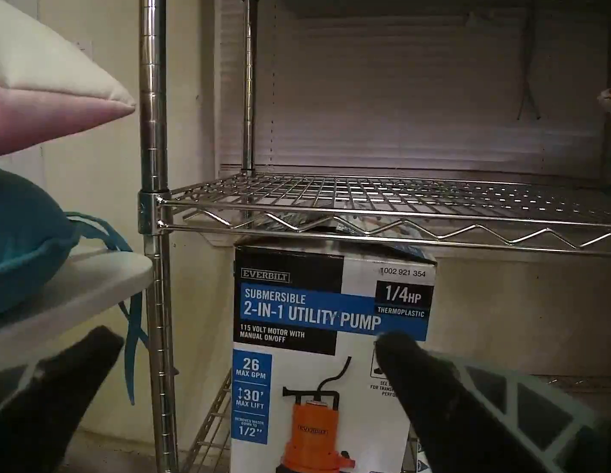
**Question:** How long would a straight line from the spot at pixel [541, 18] to the spot at pixel [538, 341] be? [cm] Number only.
**Answer:** 67

**Question:** How long would a straight line from the spot at pixel [305, 279] to the spot at pixel [385, 135] be? [cm] Number only.
**Answer:** 58

**Question:** How long would a straight line from the spot at pixel [294, 52] to the spot at pixel [9, 208] be? [cm] Number only.
**Answer:** 80

**Question:** Depth of the spot at pixel [538, 341] from the viewer? [cm] Number only.
**Answer:** 90

**Question:** Tell me how far into the scene the spot at pixel [361, 415] sits, measured from the camera. [cm] Number only.
**Answer:** 45

**Question:** How far does the spot at pixel [305, 279] lie from the point of view of this shot? [cm] Number only.
**Answer:** 43

**Question:** what depth is the spot at pixel [294, 52] at
[cm] Number only.
**Answer:** 89

